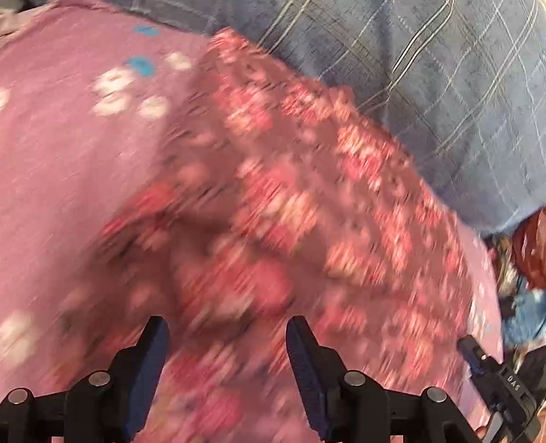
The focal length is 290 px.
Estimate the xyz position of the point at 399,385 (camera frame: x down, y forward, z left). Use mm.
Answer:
(138, 206, -116)

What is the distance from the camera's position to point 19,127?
0.118 m

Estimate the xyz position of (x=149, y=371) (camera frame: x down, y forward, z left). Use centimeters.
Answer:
(4.9, 8.0, 4.0)

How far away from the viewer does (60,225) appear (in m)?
0.119

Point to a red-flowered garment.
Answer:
[289,204]

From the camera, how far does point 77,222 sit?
12.5 cm

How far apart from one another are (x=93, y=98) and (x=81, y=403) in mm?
182

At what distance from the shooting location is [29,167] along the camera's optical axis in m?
0.117

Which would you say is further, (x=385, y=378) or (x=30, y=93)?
(x=385, y=378)

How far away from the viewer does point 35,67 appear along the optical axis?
0.137 m

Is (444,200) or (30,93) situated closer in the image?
(30,93)

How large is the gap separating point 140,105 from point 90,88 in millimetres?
41

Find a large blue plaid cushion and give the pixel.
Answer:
[430,58]

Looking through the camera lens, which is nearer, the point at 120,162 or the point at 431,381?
the point at 120,162

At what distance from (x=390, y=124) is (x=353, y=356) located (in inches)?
12.49

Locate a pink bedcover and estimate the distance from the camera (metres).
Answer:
[6,204], 0.104 metres

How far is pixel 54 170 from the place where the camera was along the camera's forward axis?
0.412 ft

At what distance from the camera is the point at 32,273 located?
0.103 metres

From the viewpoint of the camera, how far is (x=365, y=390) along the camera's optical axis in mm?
69

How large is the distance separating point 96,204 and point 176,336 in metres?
0.082
